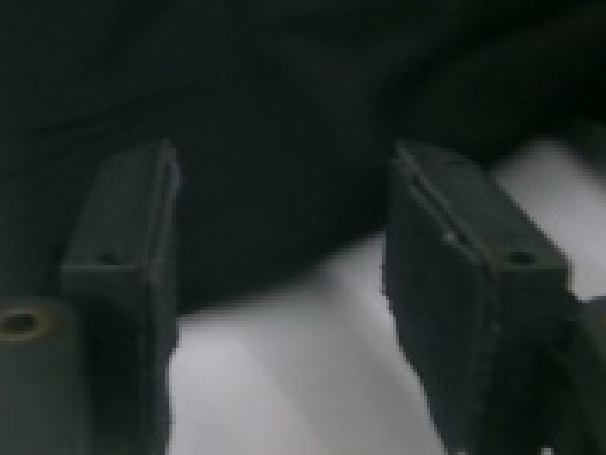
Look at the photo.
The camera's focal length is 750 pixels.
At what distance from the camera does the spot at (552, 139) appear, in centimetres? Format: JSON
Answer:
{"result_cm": 14.5}
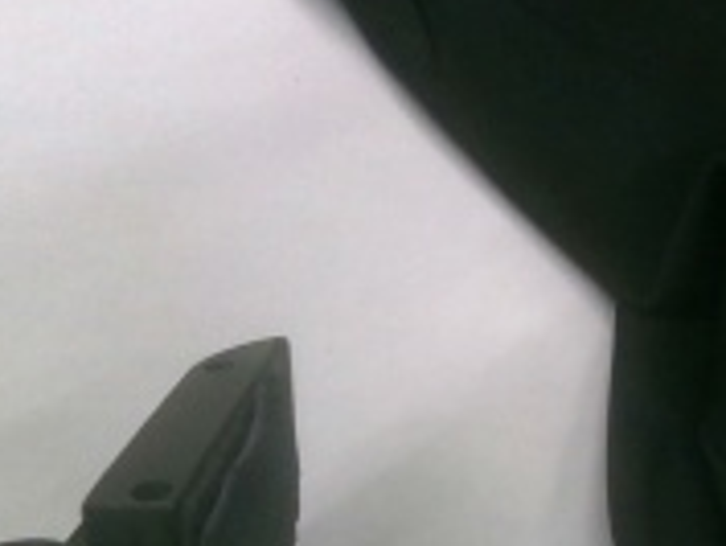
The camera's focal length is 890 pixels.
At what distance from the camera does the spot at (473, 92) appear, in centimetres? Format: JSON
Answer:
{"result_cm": 18.5}
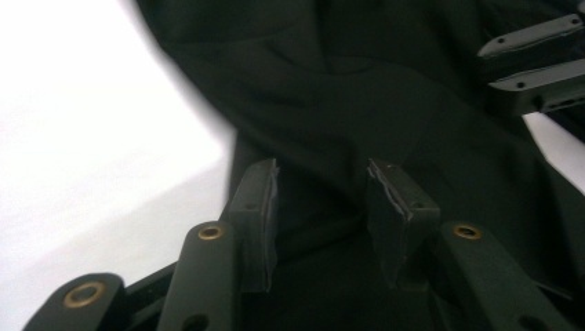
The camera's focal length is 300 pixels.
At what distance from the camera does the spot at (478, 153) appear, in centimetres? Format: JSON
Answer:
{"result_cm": 16.6}
